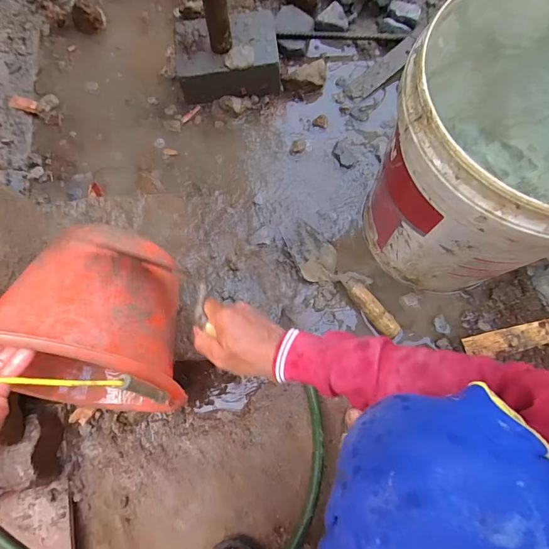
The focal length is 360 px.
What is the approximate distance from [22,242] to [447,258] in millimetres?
678

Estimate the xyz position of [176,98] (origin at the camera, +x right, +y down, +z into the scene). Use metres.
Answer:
(-0.212, -0.379, 0.788)

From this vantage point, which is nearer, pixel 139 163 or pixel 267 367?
pixel 267 367

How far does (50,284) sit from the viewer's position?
41.1 cm

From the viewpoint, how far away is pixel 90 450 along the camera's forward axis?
63.1 cm

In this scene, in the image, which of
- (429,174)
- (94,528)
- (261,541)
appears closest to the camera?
(429,174)

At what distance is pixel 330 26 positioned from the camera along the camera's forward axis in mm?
815

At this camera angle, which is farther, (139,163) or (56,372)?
(139,163)

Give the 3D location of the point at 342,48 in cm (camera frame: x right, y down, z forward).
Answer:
(15.1, -50.6, 81.7)

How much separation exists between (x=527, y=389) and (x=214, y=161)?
651 millimetres

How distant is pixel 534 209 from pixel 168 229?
0.58 meters

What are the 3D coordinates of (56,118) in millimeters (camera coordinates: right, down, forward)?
(-464, -332, 776)

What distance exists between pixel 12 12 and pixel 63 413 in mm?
888

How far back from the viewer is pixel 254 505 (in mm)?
561

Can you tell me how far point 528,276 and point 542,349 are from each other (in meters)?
0.14

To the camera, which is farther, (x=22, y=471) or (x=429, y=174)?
(x=22, y=471)

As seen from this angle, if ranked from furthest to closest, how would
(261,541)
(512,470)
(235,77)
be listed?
1. (235,77)
2. (261,541)
3. (512,470)

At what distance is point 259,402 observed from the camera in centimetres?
62.3

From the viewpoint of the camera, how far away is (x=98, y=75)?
2.653 feet

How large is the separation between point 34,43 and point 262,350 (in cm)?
91.6

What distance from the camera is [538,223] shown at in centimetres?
34.0

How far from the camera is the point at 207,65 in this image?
27.73 inches

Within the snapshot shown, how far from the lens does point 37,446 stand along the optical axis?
58.9 centimetres
